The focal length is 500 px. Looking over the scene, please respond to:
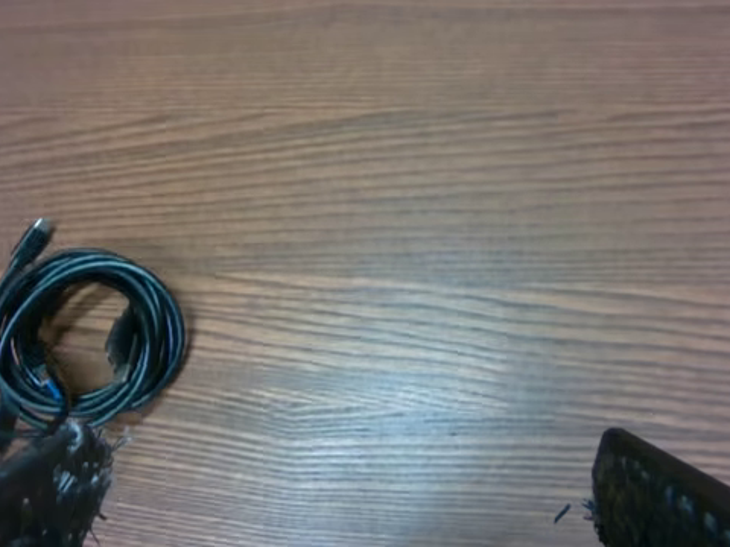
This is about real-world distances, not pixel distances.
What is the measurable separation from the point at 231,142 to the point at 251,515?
0.758 ft

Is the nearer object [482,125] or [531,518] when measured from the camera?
[531,518]

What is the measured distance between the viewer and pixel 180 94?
0.354m

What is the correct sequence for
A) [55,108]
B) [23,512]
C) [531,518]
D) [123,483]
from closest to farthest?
[23,512] → [531,518] → [123,483] → [55,108]

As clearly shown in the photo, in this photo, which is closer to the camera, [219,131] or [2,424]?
[2,424]

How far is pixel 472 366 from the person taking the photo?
0.858ft

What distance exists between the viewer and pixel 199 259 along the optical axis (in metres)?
0.302

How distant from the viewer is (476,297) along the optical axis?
10.84 inches

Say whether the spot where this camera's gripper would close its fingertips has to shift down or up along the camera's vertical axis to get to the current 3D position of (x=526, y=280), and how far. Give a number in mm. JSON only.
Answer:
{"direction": "up", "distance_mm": 31}

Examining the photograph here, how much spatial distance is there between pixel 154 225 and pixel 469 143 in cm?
20.8

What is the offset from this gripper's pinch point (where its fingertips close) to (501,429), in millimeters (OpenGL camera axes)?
(70, -44, -154)

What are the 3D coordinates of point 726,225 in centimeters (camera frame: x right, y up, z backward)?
(20.1, 2.7, -27.6)

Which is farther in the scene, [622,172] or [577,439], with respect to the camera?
[622,172]

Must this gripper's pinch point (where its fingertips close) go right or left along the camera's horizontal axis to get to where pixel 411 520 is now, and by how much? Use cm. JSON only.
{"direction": "right", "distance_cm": 2.4}

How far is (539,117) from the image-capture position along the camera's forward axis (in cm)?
31.5

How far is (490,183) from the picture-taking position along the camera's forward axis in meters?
0.301

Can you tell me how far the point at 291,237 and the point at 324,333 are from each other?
0.212ft

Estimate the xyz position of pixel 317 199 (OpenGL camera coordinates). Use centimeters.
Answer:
(-3.0, 4.6, -30.9)

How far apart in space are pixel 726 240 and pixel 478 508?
19.8 centimetres

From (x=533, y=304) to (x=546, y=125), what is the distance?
0.121 metres

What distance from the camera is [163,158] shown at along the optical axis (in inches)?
13.14

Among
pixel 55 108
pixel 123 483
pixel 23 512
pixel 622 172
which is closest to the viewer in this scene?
pixel 23 512

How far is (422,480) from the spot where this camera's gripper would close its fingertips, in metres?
0.166

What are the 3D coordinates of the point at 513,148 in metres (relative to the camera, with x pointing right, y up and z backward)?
(0.092, 0.078, -0.308)

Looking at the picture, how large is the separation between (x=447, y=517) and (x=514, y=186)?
0.615 feet

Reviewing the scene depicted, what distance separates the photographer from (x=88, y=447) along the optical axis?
0.087 metres

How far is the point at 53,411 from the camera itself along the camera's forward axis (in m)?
0.248
